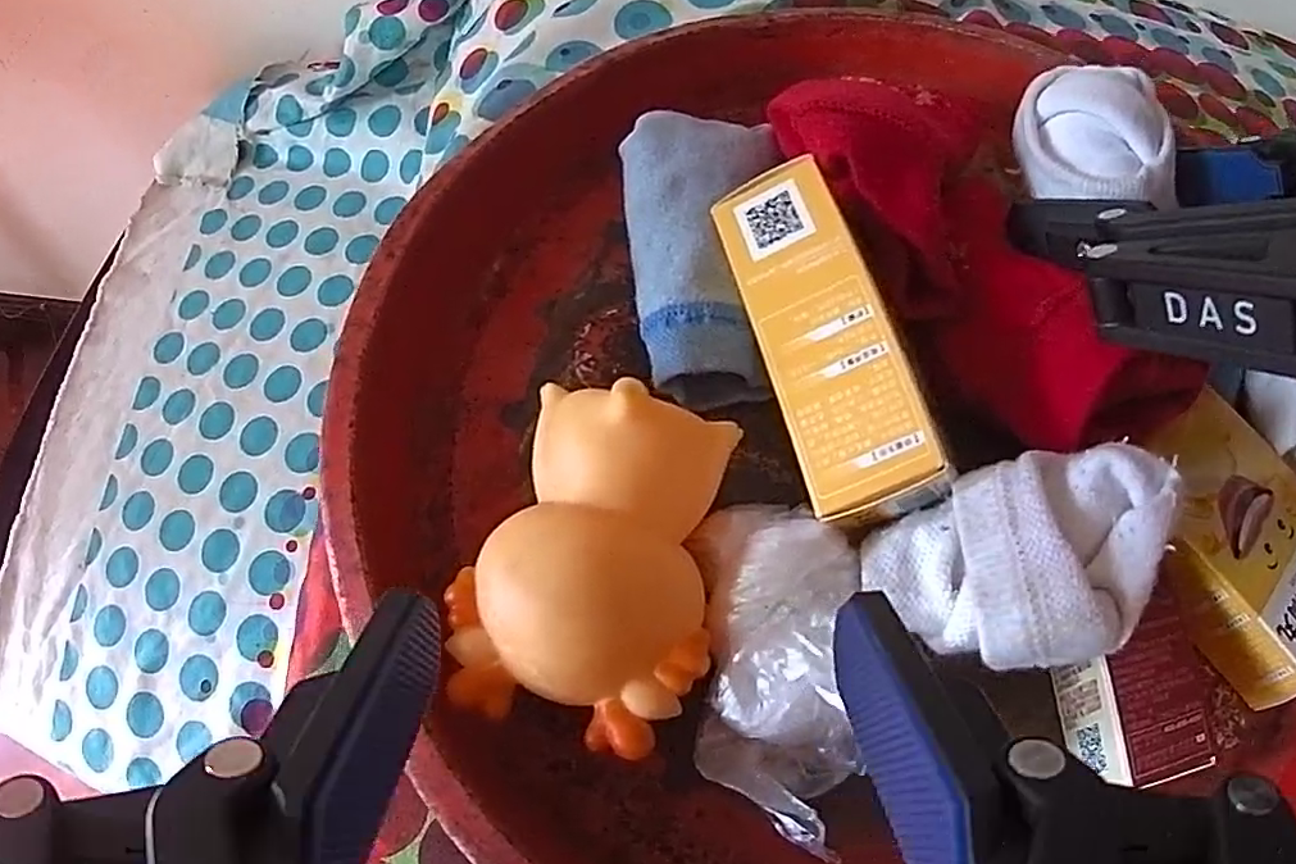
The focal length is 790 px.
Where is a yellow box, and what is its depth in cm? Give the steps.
Location: (827, 339)
Edges: (765, 367), (893, 318)
Apparent size = √((893 - 765)² + (367 - 318)²) = 137 px
True size ≈ 3.1 cm
Depth = focal length · true size / apparent size = 790 · 3.1 / 137 = 17.9 cm
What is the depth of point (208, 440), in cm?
40.1
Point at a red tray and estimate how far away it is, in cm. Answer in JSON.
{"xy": [391, 300], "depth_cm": 20.8}
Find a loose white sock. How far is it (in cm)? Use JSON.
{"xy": [1026, 550], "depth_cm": 13.7}
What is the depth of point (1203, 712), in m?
0.140
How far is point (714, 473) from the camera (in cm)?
17.8
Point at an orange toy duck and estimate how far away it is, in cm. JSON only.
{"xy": [596, 556], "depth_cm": 16.0}
